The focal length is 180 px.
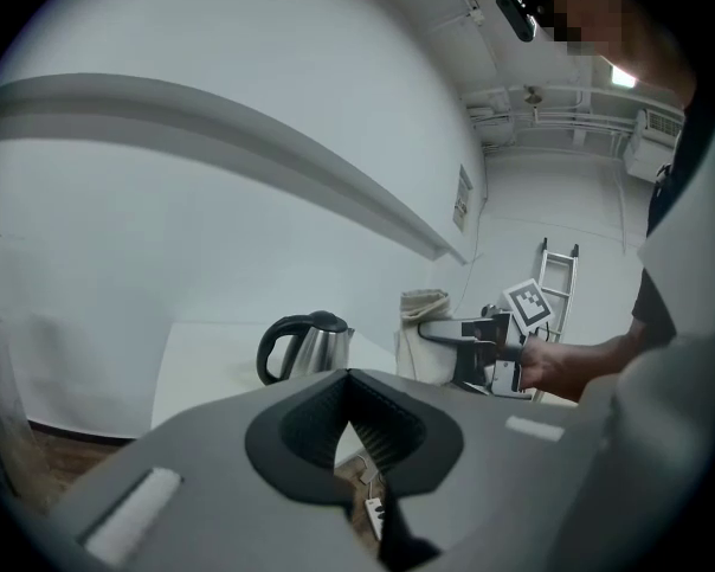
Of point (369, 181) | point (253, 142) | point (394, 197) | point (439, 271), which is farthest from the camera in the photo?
point (439, 271)

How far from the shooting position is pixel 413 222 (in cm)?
107.8

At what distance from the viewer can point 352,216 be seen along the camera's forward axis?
2.745 feet

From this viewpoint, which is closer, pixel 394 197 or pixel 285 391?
pixel 285 391

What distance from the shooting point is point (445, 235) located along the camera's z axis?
49.73 inches

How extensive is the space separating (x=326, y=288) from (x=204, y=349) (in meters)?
0.57

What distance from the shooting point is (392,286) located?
1.24m

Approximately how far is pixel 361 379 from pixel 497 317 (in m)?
0.21

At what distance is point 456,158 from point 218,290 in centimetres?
176.5

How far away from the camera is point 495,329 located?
196 mm

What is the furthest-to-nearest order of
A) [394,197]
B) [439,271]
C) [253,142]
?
[439,271] → [394,197] → [253,142]

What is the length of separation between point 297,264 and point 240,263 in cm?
22.8

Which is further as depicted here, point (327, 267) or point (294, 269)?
point (327, 267)

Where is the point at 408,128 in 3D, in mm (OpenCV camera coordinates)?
(270, -806, 724)

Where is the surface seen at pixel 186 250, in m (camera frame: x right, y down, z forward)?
(-0.548, -0.115, 0.432)

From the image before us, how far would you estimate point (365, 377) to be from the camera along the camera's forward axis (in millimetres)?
96

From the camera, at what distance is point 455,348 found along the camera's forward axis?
8.87 inches

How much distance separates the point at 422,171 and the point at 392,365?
100.8 centimetres

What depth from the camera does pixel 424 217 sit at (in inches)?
39.17

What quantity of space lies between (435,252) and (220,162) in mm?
1611

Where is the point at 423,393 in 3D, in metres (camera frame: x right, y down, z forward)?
(0.032, 0.052, 0.076)

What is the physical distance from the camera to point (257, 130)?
423 mm

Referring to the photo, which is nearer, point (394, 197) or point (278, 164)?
point (278, 164)
